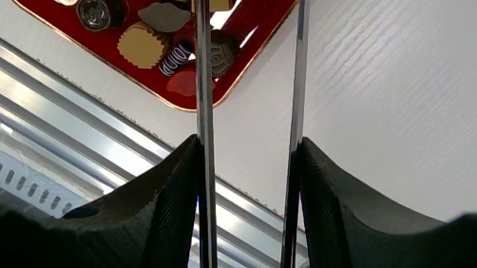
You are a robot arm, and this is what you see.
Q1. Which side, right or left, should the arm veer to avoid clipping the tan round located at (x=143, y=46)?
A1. right

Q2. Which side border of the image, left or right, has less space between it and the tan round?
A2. left

